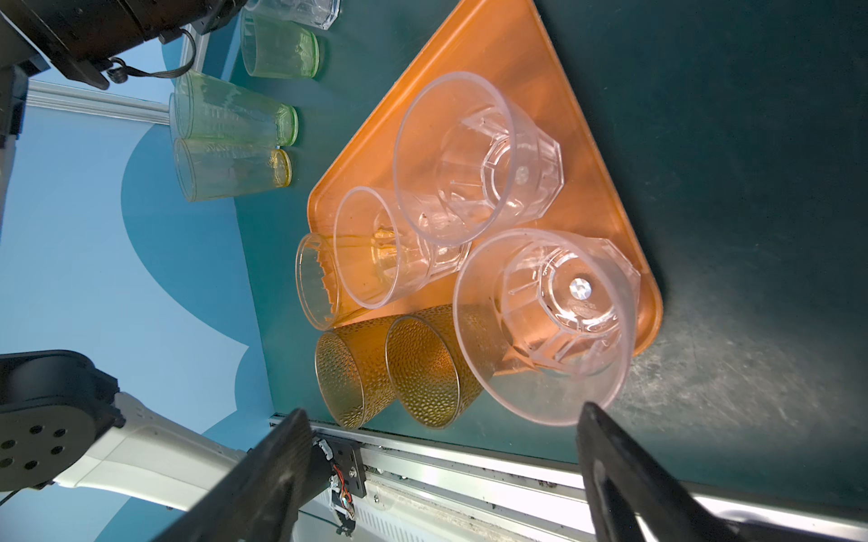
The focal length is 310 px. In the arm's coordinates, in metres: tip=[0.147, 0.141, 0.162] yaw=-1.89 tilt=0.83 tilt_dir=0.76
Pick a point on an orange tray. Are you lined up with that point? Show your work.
Orange tray: pixel (492, 40)
Going straight down, the gripper lands at: (589, 311)
Gap right in the picture: about -0.081 m
Gap up in the picture: about 0.186 m
Picture right, in the arm's axes = (cos(yaw), sin(yaw)) = (cos(-1.89), sin(-1.89)) = (-0.314, -0.949)
Picture up, in the arm's axes = (-sin(yaw), cos(yaw)) = (0.949, -0.314)
Move = gap right * picture right + gap up * picture up = -0.081 * (-0.314, -0.949) + 0.186 * (0.949, -0.314) = (0.202, 0.018) m
Target = tip + move = (0.147, 0.141) + (0.202, 0.018) = (0.349, 0.159) m
Distance to move = sqrt(0.202^2 + 0.018^2) = 0.203 m
Lined up (within 0.02 m)? 0.203 >= 0.02, so no
